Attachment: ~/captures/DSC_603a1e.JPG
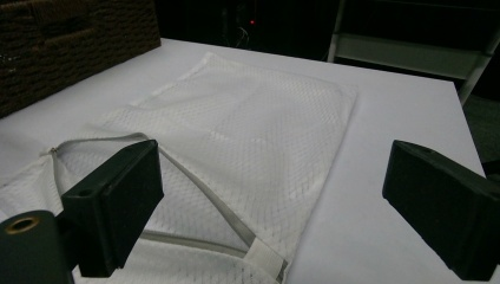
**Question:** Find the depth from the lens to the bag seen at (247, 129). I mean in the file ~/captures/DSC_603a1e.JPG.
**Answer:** 12.0 inches

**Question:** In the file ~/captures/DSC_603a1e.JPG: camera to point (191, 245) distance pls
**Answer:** 7.4 inches

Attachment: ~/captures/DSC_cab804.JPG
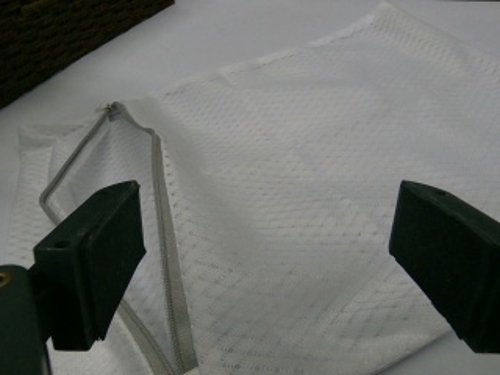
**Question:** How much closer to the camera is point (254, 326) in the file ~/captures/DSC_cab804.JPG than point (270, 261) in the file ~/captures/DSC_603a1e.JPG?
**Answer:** 1.1 inches

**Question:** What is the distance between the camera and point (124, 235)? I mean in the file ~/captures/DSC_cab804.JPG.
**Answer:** 3.4 inches

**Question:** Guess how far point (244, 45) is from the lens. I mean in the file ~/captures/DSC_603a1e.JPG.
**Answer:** 74.8 inches

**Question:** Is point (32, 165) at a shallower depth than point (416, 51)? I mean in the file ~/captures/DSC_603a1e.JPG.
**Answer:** Yes

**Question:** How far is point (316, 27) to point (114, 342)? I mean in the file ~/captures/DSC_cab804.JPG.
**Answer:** 14.1 inches

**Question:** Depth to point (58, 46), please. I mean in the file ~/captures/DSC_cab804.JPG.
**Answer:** 14.4 inches

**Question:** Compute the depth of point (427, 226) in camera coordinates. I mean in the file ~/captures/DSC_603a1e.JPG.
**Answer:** 3.0 inches

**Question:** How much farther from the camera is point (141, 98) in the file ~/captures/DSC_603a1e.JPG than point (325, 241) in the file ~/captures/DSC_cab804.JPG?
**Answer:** 7.4 inches

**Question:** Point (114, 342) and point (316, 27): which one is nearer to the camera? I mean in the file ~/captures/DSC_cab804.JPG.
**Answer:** Point (114, 342)

